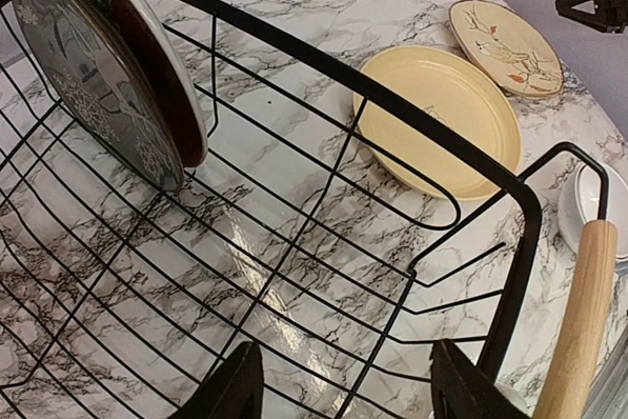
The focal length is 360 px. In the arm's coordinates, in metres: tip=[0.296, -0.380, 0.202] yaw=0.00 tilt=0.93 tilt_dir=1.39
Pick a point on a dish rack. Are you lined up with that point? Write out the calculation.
Dish rack: at (233, 381)
Spot straight below the gripper: (294, 351)
Offset right in the picture ≈ -0.031 m
Offset up in the picture ≈ -0.006 m
Picture right, in the arm's axes = (cos(yaw), sin(yaw)) = (cos(0.00), sin(0.00)) = (1.000, 0.000)
Picture up, in the arm's axes = (-sin(yaw), cos(yaw)) = (0.000, 1.000)
Move = offset right × picture right + offset up × picture up = -0.031 × (1.000, 0.000) + (-0.006) × (0.000, 1.000) = (-0.031, -0.006) m
Target = tip + move = (0.296, -0.380) + (-0.031, -0.006) = (0.265, -0.386) m
Distance to move = √((-0.031)² + (-0.006)²) = 0.032 m
Lined up (within 0.02 m)? 0.032 ≥ 0.02, so no
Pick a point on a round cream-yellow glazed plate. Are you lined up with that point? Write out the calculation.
Round cream-yellow glazed plate: at (438, 81)
Spot straight below the gripper: (294, 351)
Offset right in the picture ≈ 0.155 m
Offset up in the picture ≈ 0.291 m
Picture right, in the arm's axes = (cos(yaw), sin(yaw)) = (cos(0.00), sin(0.00)) = (1.000, 0.000)
Picture up, in the arm's axes = (-sin(yaw), cos(yaw)) = (0.000, 1.000)
Move = offset right × picture right + offset up × picture up = 0.155 × (1.000, 0.000) + 0.291 × (0.000, 1.000) = (0.155, 0.291) m
Target = tip + move = (0.296, -0.380) + (0.155, 0.291) = (0.451, -0.089) m
Distance to move = √(0.155² + 0.291²) = 0.330 m
Lined up (within 0.02 m)? 0.330 ≥ 0.02, so no
